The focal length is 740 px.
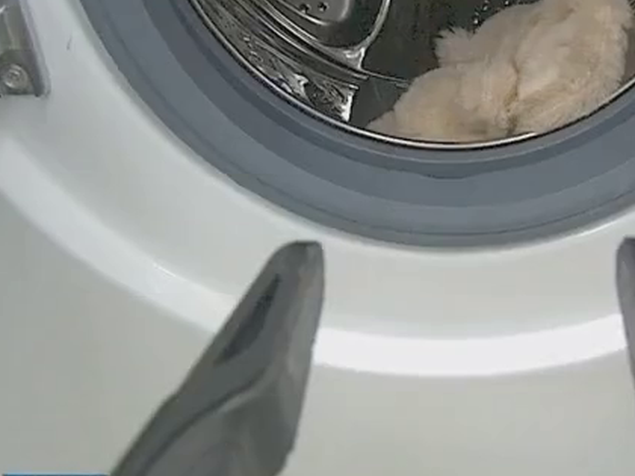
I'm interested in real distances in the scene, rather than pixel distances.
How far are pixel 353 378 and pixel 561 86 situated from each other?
0.216 metres

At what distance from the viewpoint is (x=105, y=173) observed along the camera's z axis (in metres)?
0.403

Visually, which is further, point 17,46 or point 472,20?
point 472,20

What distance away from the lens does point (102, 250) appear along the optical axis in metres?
0.418

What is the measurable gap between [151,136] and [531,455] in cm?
30.4

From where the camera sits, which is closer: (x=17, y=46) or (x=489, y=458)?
(x=17, y=46)

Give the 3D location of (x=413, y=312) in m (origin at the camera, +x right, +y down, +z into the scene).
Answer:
(0.055, 0.044, 0.434)

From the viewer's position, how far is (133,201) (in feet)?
1.350

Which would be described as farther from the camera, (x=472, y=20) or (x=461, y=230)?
(x=472, y=20)

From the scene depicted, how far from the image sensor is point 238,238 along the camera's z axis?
41.8cm

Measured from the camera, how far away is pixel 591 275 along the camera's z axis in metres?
0.404

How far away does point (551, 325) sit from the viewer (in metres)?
0.425

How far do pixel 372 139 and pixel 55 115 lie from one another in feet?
0.579

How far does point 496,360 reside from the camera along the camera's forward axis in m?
0.431

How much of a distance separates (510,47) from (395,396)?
9.19 inches

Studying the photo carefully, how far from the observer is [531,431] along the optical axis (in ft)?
1.504

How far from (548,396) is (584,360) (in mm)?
37

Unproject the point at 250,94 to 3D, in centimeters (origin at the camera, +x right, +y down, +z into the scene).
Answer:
(-3.7, -8.1, 43.3)

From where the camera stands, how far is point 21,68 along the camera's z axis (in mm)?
368

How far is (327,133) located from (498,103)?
0.359 ft

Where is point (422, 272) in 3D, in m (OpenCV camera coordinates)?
(0.058, 0.020, 0.418)
